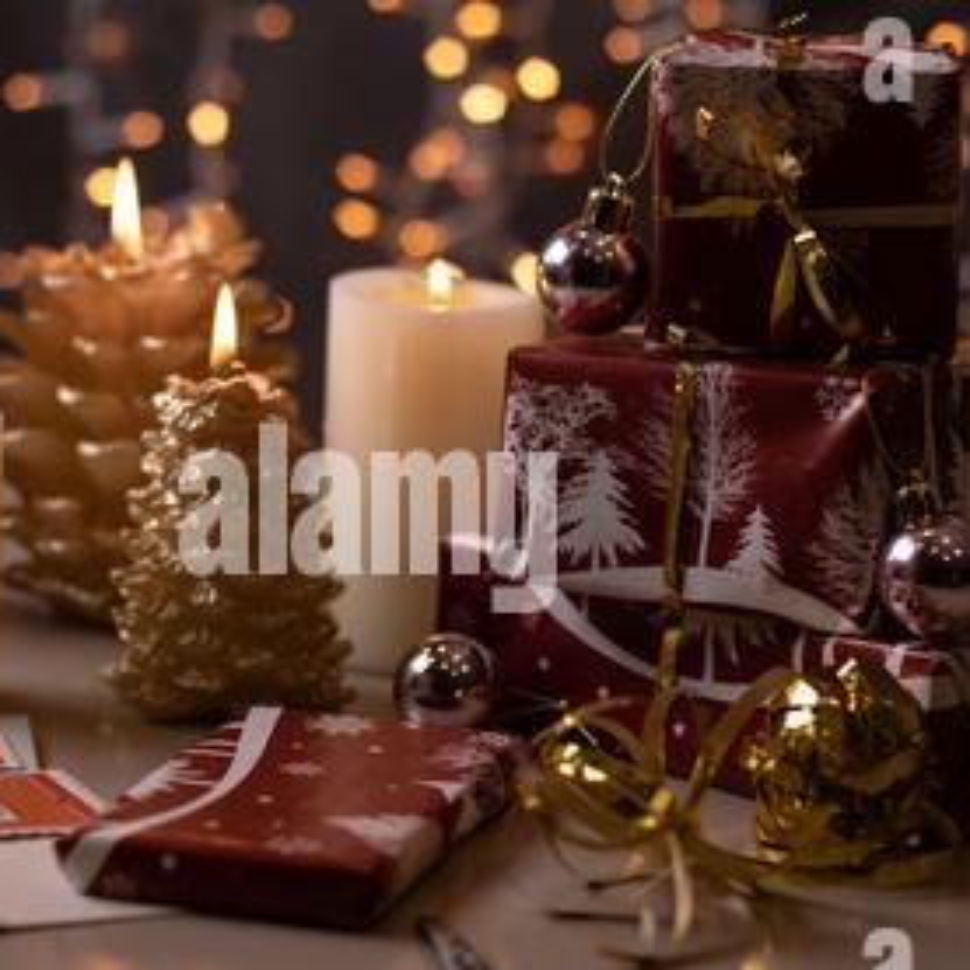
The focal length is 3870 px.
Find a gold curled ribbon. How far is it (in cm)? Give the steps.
Location: (793, 772)
Edges: (597, 702), (933, 870)
Size in the image = √((933 − 597)² + (870 − 702)²) = 376 px
Physical size ≈ 10.7 cm
Depth = focal length × physical size / size in the image = 3870 × 10.7 / 376 = 110.1 cm
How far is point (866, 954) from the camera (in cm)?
104.5
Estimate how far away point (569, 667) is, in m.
1.211
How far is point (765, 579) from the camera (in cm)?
115.1
